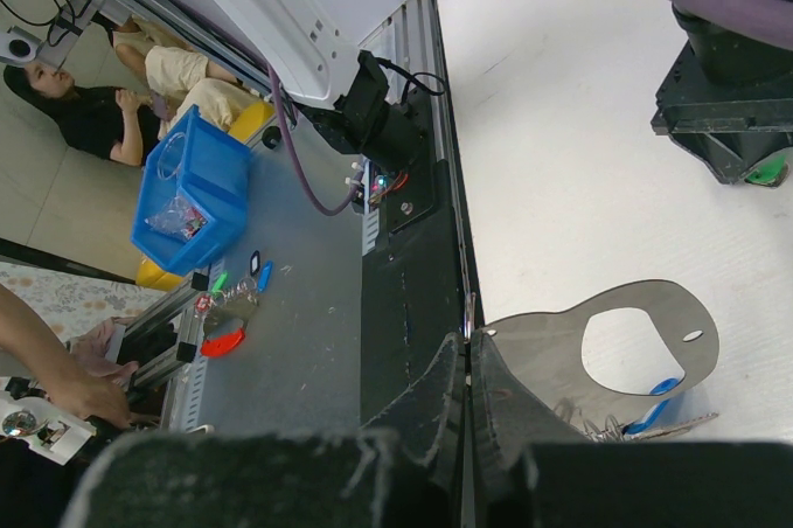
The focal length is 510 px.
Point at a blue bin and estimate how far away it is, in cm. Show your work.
Location: (199, 159)
Edges: (147, 255), (237, 141)
Apparent span = √((237 - 147)² + (255 - 141)²) = 145 px
True span ≈ 24.2 cm
Depth = focal length · true span / apparent span = 510 · 24.2 / 145 = 85.1 cm
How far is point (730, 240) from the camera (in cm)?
32.9
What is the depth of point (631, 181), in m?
0.39
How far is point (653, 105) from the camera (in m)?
0.41
